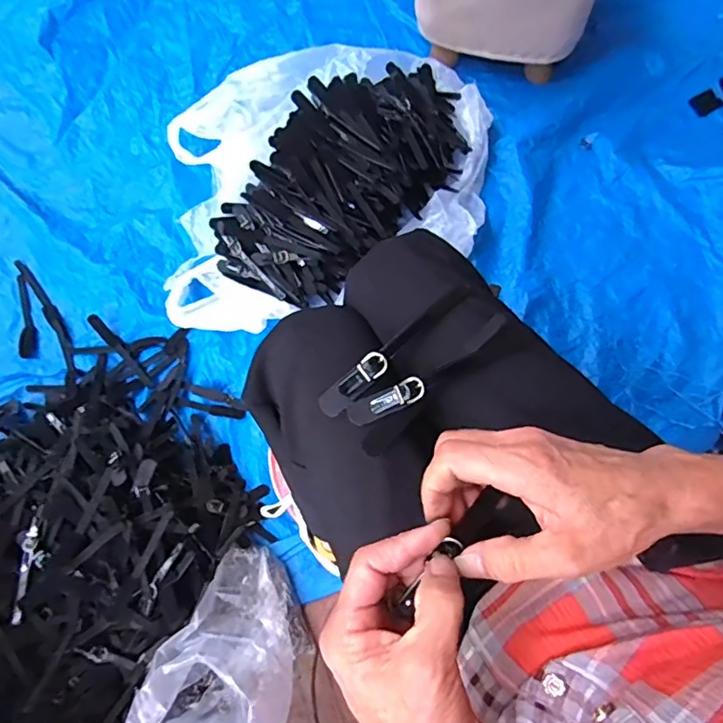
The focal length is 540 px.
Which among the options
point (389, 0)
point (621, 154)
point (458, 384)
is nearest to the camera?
point (458, 384)

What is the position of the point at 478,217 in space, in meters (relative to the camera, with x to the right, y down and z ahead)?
(0.183, -0.221, 0.834)

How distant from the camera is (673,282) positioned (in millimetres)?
803

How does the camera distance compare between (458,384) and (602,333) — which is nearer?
(458,384)

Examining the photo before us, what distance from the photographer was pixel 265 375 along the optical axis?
44.0cm

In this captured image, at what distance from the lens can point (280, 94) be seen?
2.997 feet

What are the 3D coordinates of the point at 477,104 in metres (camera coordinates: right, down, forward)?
(0.180, -0.391, 0.832)

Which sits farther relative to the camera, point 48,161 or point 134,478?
point 48,161

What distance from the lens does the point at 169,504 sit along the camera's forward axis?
0.75 metres

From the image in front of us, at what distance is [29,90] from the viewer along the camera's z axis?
1017 mm

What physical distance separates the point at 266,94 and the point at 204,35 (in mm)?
221

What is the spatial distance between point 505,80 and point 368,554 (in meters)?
0.89

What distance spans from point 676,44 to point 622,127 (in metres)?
0.19

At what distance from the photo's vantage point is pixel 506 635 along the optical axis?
317mm

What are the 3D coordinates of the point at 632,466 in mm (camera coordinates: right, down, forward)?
(130, 50, 244)

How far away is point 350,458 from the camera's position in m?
0.39

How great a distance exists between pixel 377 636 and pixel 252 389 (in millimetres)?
240

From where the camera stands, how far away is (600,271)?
2.707ft

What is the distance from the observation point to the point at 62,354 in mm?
895

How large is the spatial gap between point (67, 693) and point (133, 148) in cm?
82.4

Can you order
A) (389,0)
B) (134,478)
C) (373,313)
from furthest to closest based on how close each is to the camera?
(389,0), (134,478), (373,313)

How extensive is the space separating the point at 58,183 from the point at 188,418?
18.44 inches

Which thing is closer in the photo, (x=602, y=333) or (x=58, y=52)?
(x=602, y=333)
